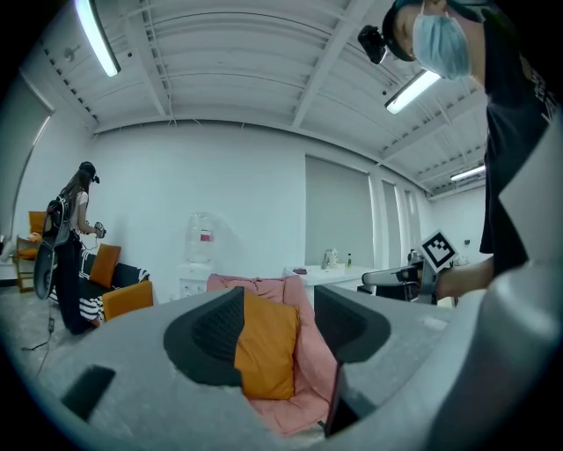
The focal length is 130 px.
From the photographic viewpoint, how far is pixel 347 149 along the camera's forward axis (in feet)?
7.245

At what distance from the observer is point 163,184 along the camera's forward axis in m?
1.292

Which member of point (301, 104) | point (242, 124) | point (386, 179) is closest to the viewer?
point (301, 104)

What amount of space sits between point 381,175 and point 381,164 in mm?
252

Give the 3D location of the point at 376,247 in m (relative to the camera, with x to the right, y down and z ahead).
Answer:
(1.767, 0.485, 2.164)

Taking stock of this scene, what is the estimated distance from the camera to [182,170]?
4.546 feet

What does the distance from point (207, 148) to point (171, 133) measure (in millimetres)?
705

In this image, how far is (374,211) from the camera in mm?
2302

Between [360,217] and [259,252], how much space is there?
1.834 m

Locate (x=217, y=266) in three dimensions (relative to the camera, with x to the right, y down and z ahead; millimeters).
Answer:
(-693, 481, 1321)

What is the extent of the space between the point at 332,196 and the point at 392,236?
5.774 feet

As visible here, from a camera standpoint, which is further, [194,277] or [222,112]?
[222,112]

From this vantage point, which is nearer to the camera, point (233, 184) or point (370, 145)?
point (233, 184)

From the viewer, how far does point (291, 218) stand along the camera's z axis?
165.4 centimetres

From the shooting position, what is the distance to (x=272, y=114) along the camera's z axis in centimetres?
163.7

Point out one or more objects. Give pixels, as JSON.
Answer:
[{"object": "person", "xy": [73, 238]}, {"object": "orange pillow", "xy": [269, 348]}, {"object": "orange sofa", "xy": [128, 298]}, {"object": "pink chair", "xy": [308, 380]}]

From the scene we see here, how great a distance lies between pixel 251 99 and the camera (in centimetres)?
140.3

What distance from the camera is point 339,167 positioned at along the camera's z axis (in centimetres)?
222.9
